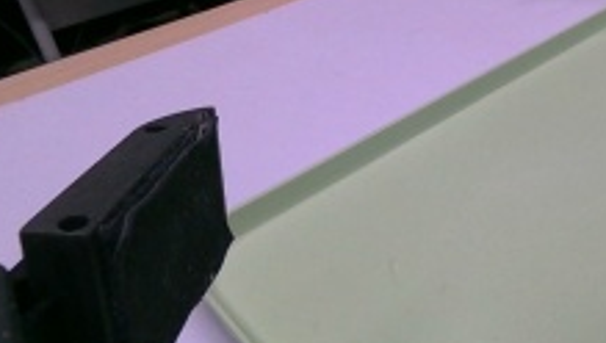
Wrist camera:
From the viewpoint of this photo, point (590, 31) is 39 centimetres away.
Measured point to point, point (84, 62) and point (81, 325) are 49 centimetres apart.
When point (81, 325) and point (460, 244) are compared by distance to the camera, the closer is point (81, 325).
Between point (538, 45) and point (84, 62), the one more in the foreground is point (538, 45).
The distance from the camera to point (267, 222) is 30 centimetres.
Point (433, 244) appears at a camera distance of 26 centimetres.
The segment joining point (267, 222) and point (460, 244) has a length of 9 centimetres.
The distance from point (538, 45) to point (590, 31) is 6 centimetres.
